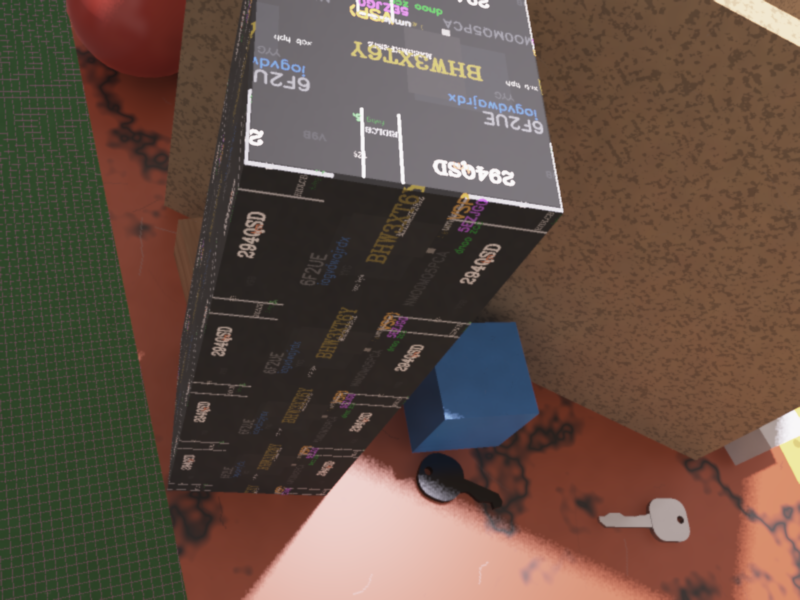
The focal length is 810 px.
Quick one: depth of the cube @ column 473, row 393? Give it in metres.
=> 0.348
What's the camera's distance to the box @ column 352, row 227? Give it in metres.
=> 0.171
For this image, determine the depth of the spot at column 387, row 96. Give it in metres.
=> 0.170
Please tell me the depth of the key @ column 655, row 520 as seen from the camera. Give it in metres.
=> 0.393
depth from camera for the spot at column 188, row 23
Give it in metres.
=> 0.298
